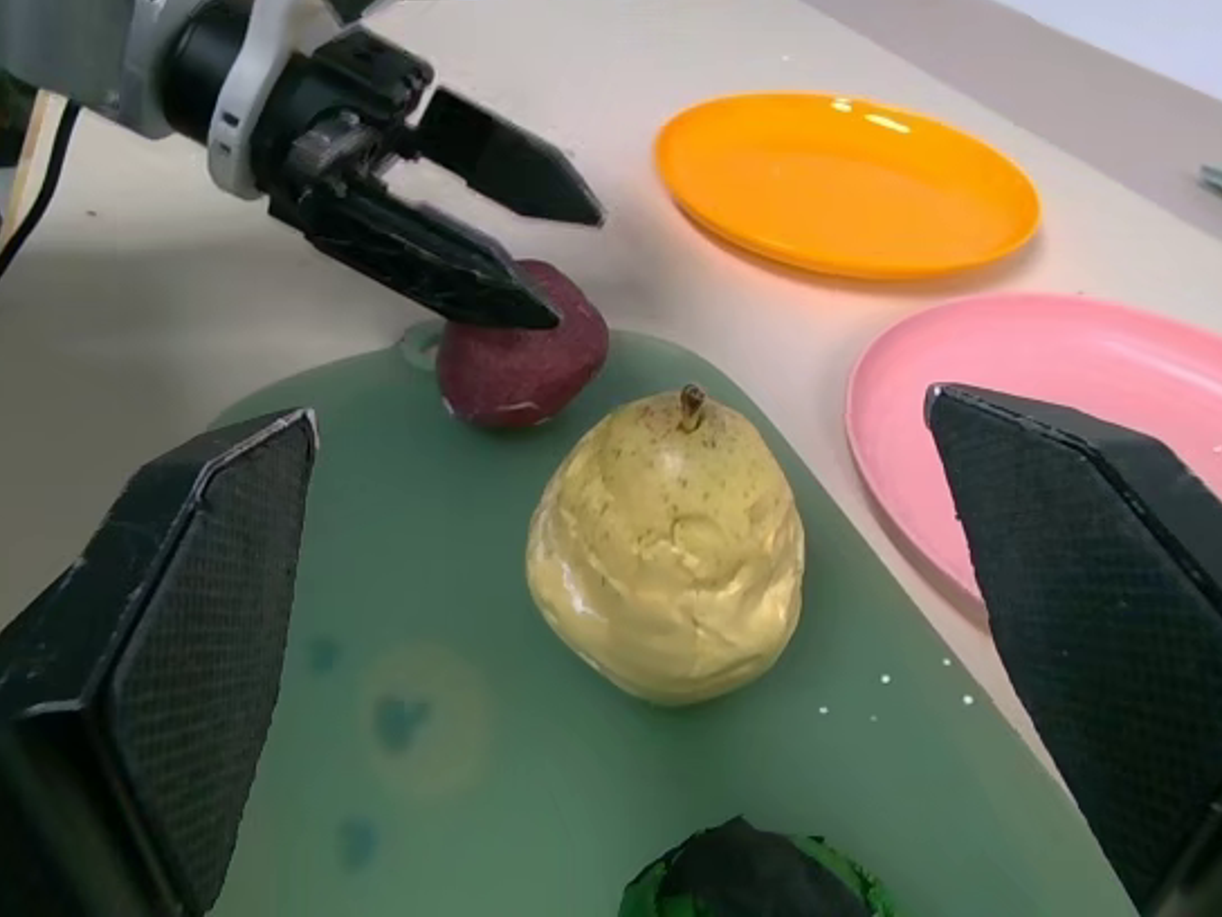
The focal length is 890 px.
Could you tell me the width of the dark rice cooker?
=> not in frame
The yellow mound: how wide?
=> 70 millimeters
